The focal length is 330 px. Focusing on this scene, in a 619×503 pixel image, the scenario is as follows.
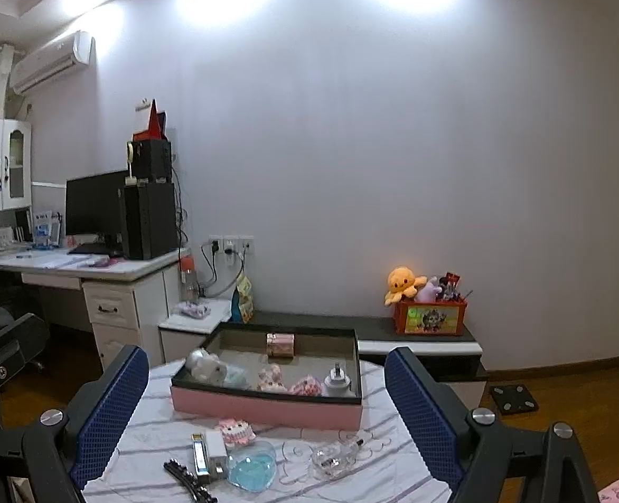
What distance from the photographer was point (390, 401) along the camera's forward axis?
1.484 feet

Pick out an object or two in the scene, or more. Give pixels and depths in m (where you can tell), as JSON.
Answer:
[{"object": "red toy bin", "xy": [429, 316], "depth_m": 1.335}, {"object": "pink box", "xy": [264, 408], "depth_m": 0.396}, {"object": "blue transparent case", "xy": [251, 466]}, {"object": "white charger block", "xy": [216, 451], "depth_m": 0.303}, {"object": "monitor", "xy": [95, 207], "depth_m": 1.495}, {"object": "black hair clip", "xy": [191, 479], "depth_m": 0.278}]

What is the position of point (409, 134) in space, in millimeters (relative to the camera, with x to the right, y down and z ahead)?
(481, -545, 1413)

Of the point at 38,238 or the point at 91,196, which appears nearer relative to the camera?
the point at 91,196

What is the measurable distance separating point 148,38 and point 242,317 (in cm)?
171.3

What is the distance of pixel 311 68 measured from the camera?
1.41 metres

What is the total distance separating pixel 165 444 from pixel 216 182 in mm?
1389

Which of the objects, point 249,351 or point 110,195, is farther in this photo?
point 110,195

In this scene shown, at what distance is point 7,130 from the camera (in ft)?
4.65

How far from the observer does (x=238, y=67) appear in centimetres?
144.7

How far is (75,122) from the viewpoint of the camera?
1.60 meters

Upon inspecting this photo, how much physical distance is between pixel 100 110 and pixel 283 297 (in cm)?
159.2

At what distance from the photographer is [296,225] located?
1.54 m

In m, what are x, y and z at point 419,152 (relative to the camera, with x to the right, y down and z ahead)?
(0.525, -0.459, 1.422)

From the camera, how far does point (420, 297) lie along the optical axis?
1341 millimetres

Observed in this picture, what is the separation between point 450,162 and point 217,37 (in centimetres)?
135.2

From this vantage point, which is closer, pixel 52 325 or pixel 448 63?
pixel 448 63

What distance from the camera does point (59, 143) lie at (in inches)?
64.50
